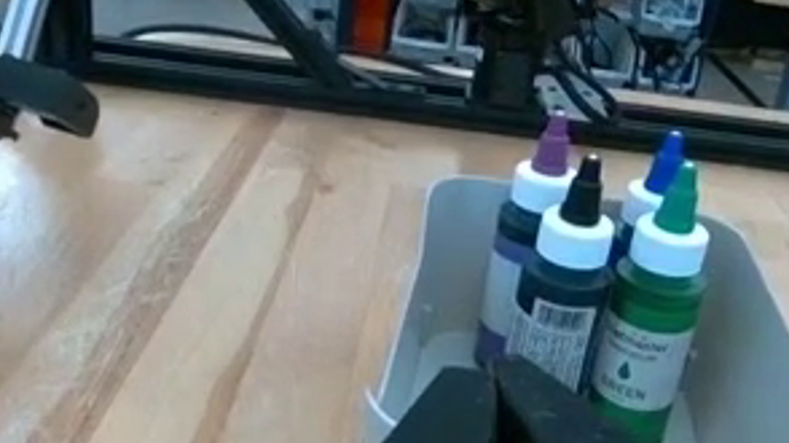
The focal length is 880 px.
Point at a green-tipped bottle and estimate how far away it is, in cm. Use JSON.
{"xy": [648, 326], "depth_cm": 33.0}
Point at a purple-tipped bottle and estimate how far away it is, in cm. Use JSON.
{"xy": [546, 170], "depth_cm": 35.7}
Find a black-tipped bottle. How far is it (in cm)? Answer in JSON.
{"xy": [570, 277], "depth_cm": 32.3}
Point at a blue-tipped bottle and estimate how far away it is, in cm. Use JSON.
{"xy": [648, 189], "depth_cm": 36.0}
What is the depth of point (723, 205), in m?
0.621
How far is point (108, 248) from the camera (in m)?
0.467
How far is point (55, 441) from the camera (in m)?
0.330
